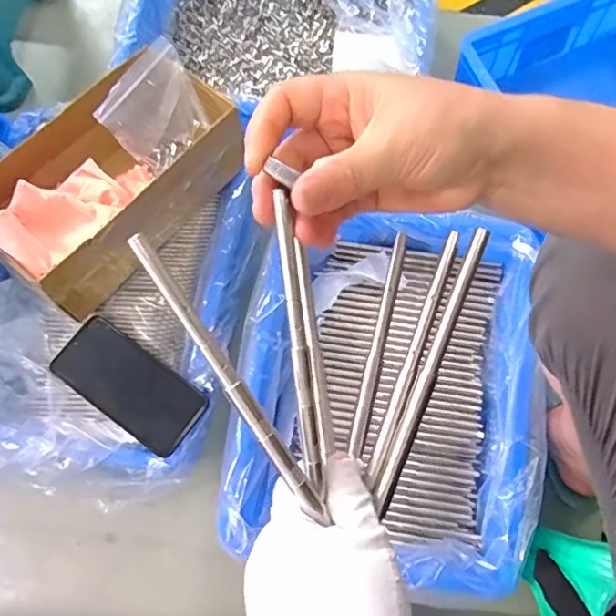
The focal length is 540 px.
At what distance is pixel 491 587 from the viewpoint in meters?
0.515

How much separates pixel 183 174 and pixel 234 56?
342 millimetres

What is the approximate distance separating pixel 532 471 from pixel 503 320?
0.169 m

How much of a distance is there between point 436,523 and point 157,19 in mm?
777

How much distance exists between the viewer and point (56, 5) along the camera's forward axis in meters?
0.899

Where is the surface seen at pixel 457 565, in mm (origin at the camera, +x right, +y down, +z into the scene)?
(145, 249, 517)

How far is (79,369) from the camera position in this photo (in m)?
0.593

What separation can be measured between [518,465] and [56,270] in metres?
0.495

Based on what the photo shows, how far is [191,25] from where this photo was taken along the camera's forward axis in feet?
2.816

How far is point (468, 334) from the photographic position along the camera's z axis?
678mm

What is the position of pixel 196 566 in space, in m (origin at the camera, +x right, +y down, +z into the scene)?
(-0.135, 0.315, 0.662)

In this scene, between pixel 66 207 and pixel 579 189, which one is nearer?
pixel 579 189

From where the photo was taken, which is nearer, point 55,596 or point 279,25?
point 55,596

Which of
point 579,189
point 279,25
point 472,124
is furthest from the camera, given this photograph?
point 279,25

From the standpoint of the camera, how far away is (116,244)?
56.1cm

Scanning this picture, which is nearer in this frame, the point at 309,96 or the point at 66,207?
the point at 309,96

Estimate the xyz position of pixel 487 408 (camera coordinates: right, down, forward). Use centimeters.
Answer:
(21.6, 12.1, 64.4)

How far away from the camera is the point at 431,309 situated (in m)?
0.266

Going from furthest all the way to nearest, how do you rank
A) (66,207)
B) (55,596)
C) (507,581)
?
(55,596) → (66,207) → (507,581)

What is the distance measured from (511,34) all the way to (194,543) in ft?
2.597

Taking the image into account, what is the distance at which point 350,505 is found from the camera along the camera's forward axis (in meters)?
0.246

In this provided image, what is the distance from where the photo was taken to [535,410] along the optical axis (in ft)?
1.888

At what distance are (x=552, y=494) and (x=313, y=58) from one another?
2.258 ft
